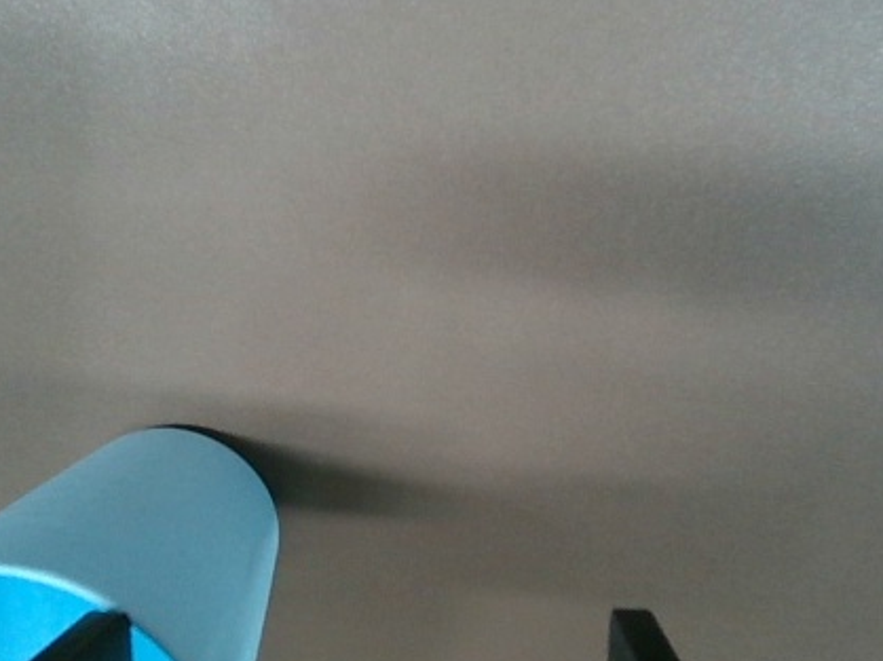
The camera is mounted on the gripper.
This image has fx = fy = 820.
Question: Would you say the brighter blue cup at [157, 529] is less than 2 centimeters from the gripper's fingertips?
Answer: No.

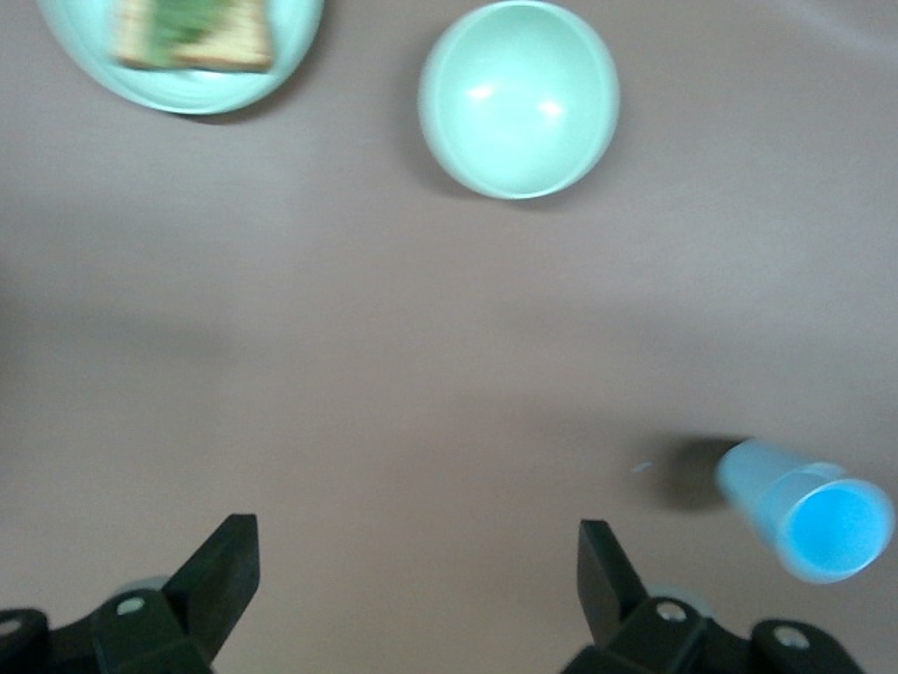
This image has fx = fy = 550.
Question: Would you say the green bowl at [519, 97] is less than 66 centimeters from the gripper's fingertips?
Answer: Yes.

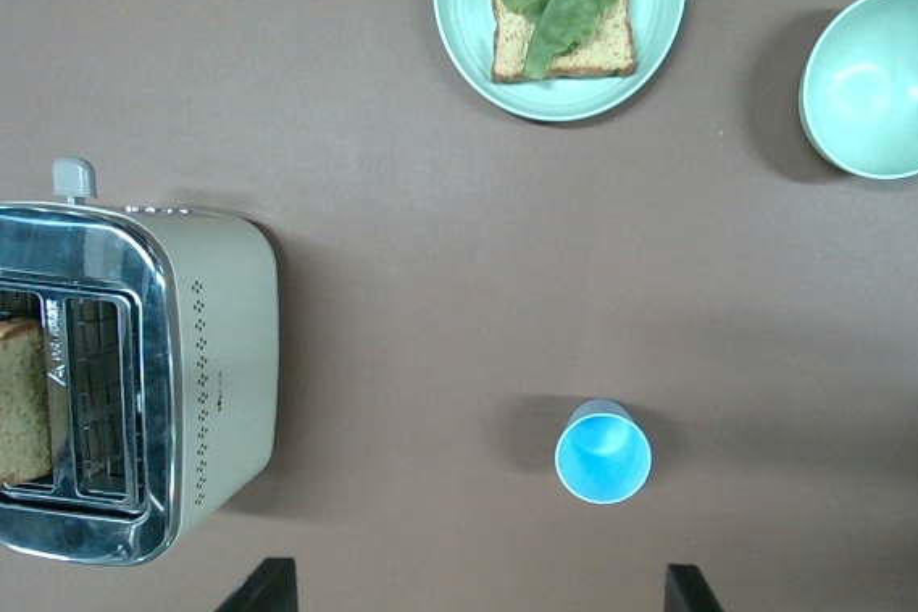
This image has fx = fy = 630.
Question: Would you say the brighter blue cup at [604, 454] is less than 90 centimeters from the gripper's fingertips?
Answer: Yes.

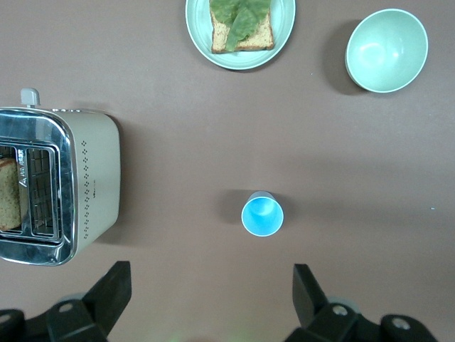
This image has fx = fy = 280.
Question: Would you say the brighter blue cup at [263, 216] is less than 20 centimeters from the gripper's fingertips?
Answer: No.

